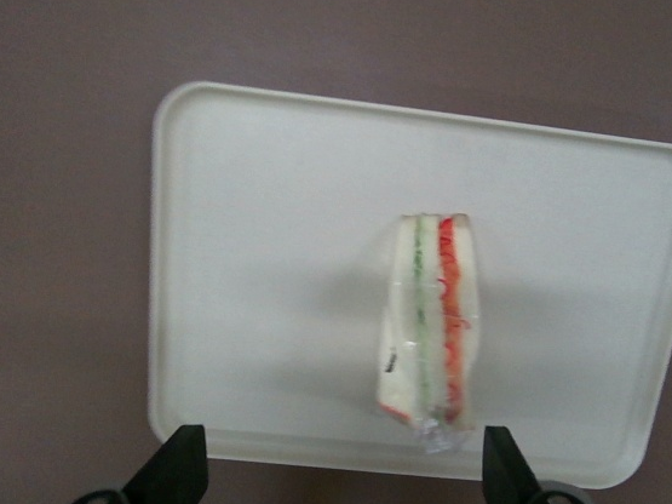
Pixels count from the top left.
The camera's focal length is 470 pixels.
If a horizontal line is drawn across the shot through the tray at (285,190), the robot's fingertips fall below it.
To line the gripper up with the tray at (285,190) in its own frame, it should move 0.05 metres left and 0.09 metres up.
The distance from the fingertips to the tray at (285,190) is 0.20 metres.
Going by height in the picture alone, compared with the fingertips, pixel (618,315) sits higher.
